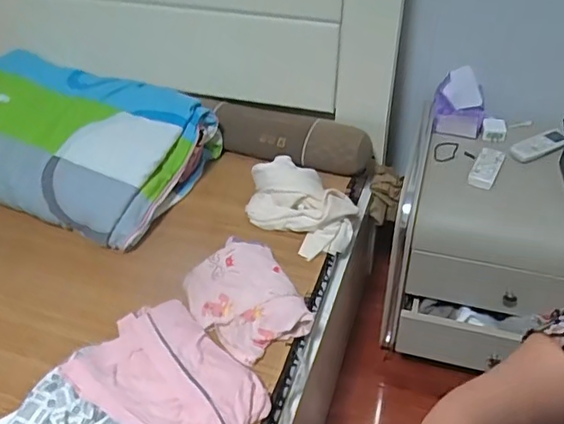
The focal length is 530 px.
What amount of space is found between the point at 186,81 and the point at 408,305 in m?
0.88

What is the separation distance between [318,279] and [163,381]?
33.3 cm

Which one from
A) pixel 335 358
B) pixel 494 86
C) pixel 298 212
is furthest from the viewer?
pixel 335 358

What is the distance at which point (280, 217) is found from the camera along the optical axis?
1.02 metres

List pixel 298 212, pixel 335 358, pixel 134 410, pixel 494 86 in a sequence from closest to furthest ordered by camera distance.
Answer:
pixel 134 410, pixel 298 212, pixel 494 86, pixel 335 358

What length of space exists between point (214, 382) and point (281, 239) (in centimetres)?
34.6

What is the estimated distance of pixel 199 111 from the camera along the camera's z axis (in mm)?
1109

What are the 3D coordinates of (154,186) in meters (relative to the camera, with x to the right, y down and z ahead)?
(-0.250, -0.050, 1.051)

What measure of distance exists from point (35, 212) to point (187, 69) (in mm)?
603

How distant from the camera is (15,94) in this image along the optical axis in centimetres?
112.0

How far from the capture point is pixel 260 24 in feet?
3.81

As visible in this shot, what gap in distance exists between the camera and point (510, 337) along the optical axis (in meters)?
1.04

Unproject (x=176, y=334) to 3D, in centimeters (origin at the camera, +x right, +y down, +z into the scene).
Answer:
(-15.8, 18.2, 79.7)

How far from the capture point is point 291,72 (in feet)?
4.35

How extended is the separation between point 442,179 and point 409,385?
48.9 cm

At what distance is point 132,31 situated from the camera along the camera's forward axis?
4.530 ft

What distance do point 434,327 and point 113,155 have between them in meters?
0.75

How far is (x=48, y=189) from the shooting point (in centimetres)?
99.0

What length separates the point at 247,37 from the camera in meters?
1.23

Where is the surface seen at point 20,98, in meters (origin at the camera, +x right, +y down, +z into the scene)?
(-0.544, -0.237, 1.119)

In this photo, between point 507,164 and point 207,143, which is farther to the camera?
point 207,143

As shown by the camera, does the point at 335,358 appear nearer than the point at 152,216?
No

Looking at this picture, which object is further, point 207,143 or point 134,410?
point 207,143
